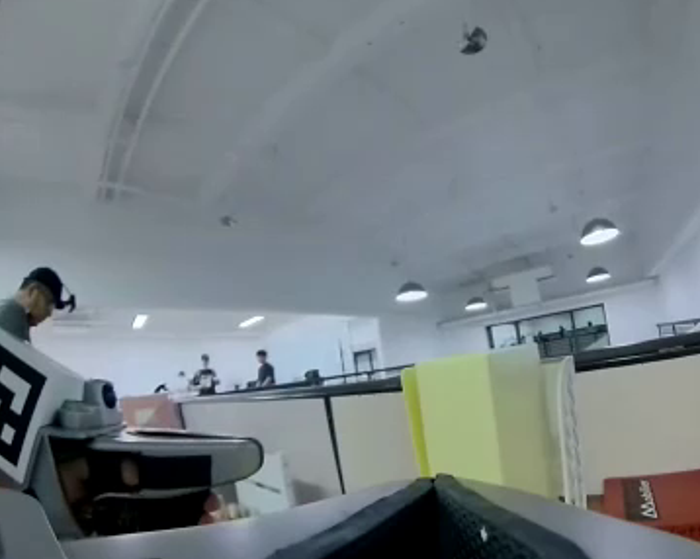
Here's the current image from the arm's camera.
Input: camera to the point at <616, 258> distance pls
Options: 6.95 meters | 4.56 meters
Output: 4.56 meters
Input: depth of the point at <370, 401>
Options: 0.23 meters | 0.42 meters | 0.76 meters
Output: 0.76 meters
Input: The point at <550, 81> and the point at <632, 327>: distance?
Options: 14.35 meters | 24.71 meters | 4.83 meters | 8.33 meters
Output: 4.83 meters
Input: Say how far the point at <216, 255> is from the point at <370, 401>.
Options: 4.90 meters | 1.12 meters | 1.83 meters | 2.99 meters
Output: 4.90 meters
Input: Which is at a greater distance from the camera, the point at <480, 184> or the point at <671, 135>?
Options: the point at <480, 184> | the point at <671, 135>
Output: the point at <480, 184>
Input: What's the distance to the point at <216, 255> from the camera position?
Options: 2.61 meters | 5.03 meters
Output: 5.03 meters
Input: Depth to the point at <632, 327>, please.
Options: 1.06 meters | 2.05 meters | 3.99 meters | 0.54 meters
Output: 3.99 meters
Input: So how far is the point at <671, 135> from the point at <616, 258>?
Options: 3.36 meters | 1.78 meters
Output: 3.36 meters
